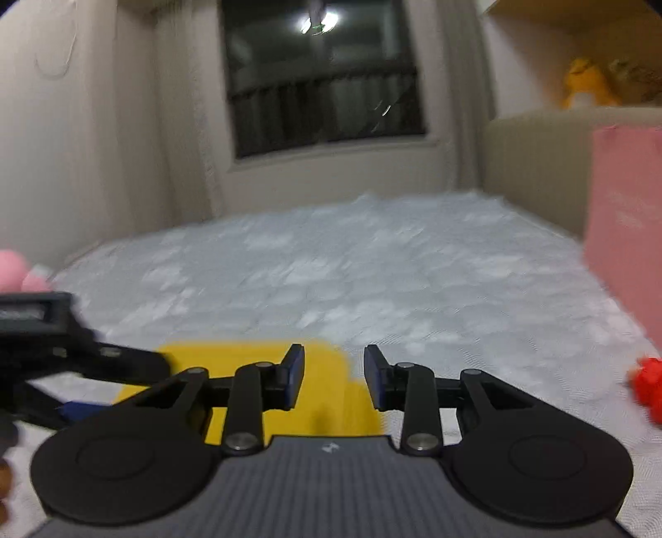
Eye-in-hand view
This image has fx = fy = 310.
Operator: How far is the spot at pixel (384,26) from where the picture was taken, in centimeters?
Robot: Approx. 153.6 centimeters
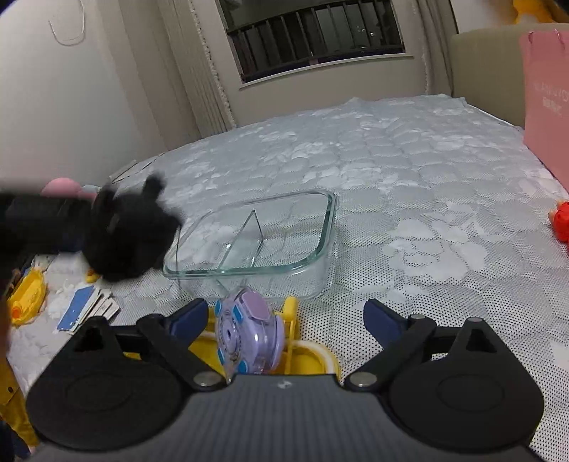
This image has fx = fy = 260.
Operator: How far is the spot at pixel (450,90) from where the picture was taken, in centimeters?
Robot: Approx. 138.5 centimeters
